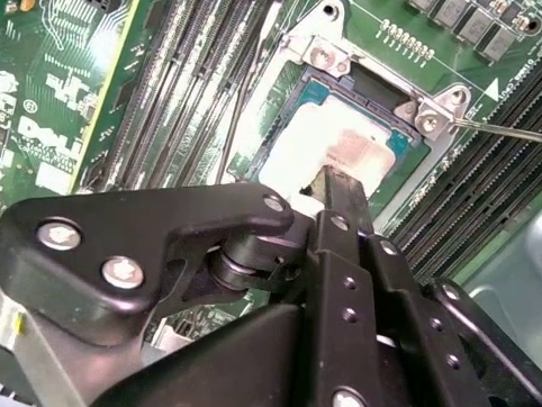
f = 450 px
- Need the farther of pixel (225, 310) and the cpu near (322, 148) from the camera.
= pixel (225, 310)
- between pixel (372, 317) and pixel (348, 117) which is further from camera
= pixel (348, 117)
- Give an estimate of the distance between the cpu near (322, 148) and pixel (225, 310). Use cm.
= 11.0
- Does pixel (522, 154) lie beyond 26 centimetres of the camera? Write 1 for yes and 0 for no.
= 0
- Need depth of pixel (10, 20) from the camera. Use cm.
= 16.6
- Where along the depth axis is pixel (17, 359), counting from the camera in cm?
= 7.7
